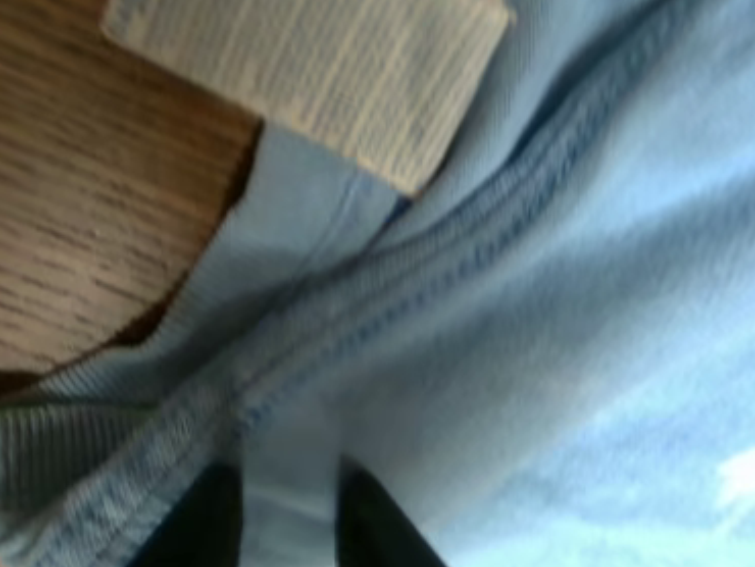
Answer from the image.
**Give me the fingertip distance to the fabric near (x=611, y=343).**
about 5.5 cm

